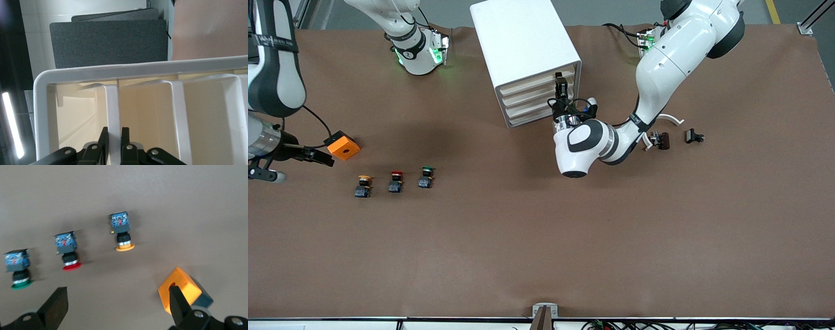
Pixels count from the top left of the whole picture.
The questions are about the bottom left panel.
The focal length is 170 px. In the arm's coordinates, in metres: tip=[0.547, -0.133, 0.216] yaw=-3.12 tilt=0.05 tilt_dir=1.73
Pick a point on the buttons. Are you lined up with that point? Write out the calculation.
Buttons: pixel (125, 247)
Where the gripper would land: (122, 239)
Offset right in the image ≈ 0.005 m
Offset up in the image ≈ -0.016 m
Image right, in the arm's axes = (cos(yaw), sin(yaw)) = (cos(-3.12), sin(-3.12)) = (-1.000, -0.022)
Image up, in the arm's axes = (-sin(yaw), cos(yaw)) = (0.022, -1.000)
Move = offset right × image right + offset up × image up = 0.005 × (-1.000, -0.022) + (-0.016) × (0.022, -1.000) = (-0.005, 0.016) m
New position = tip + move = (0.547, -0.133) + (-0.005, 0.016) = (0.542, -0.117) m
Length of the move = √((-0.005)² + 0.016²) = 0.017 m
Lined up (within 0.02 m)? 0.017 < 0.02, so yes
